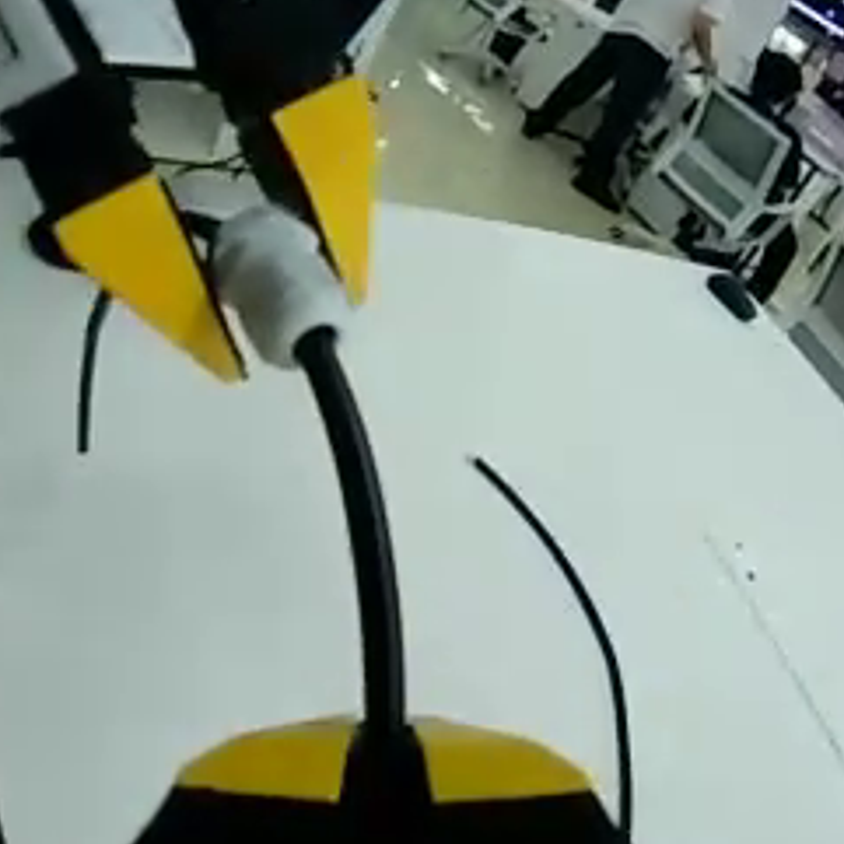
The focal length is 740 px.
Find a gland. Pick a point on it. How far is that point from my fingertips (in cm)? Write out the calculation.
Where the fingertips would meet: pixel (415, 734), depth ≈ 12.5 cm
Gland: pixel (274, 285), depth ≈ 13.4 cm
Forward = object depth - fingertip depth = 13.4 - 12.5 = 0.9 cm
Right of the fingertips ≈ -2.6 cm
Down from the fingertips ≈ -8.2 cm
Total distance = sqrt(forward^2 + right^2 + down^2) = sqrt(0.9^2 + (-2.6)^2 + (-8.2)^2) = 8.6 cm
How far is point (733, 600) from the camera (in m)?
0.549
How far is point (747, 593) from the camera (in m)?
0.563
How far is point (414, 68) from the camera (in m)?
3.909
